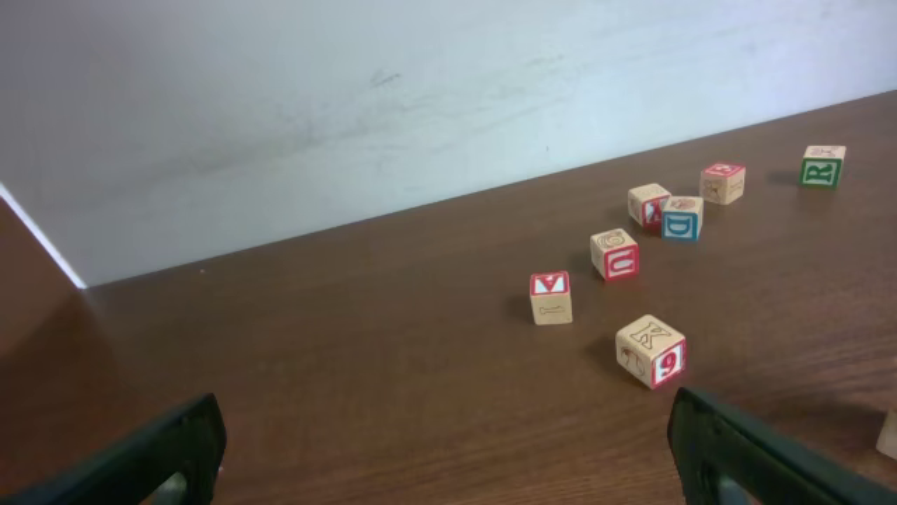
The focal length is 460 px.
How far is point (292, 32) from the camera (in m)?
0.52
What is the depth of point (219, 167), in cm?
59.4
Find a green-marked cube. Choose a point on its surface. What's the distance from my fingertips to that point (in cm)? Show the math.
Where the fingertips would meet: pixel (444, 414), depth: about 9.5 cm
Green-marked cube: pixel (823, 156), depth: about 42.9 cm
Forward = object depth - fingertip depth = 42.9 - 9.5 = 33.4 cm
Right of the fingertips: about 35.8 cm
Down from the fingertips: about -12.6 cm
Distance = sqrt(forward^2 + right^2 + down^2) = sqrt(33.4^2 + 35.8^2 + (-12.6)^2) = 50.6 cm
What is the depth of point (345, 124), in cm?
57.7
